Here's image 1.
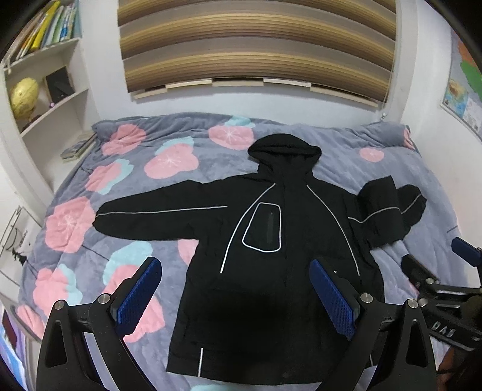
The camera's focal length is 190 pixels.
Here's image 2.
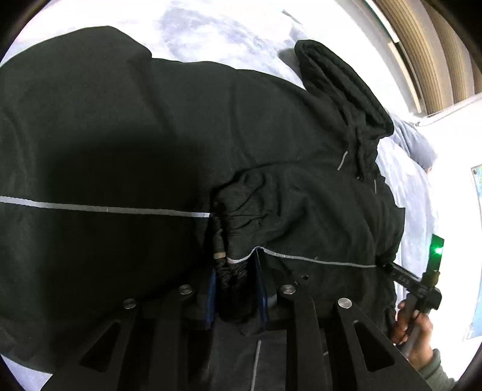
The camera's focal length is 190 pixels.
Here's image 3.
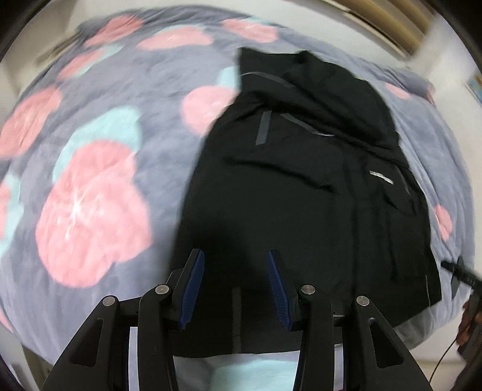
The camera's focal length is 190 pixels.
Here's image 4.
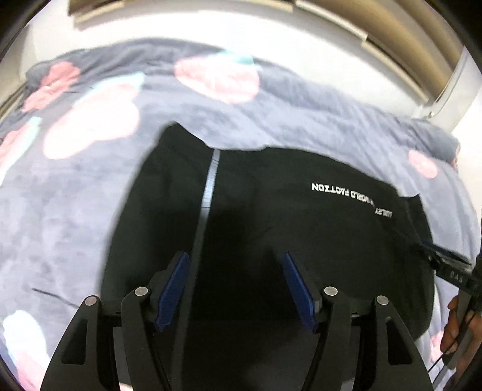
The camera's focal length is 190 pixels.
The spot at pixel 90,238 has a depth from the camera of 178 millimetres.
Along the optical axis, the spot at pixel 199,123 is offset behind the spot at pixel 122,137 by 45 millimetres.
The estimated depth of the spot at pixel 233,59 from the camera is 414 millimetres.
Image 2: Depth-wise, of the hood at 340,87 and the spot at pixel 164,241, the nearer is the spot at pixel 164,241.
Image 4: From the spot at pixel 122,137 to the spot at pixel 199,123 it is 138 millimetres.
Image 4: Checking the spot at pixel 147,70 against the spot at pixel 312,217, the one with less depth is the spot at pixel 312,217.
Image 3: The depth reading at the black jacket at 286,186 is 237 millimetres.
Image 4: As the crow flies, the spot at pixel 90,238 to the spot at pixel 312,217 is 255 millimetres.
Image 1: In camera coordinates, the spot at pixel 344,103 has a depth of 796 millimetres.
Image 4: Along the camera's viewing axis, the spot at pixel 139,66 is 352 millimetres out.
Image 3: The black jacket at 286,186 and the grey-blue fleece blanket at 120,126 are 278 millimetres apart.
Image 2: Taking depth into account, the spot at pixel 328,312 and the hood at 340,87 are 364 millimetres apart.
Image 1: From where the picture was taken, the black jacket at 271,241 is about 504 millimetres away.
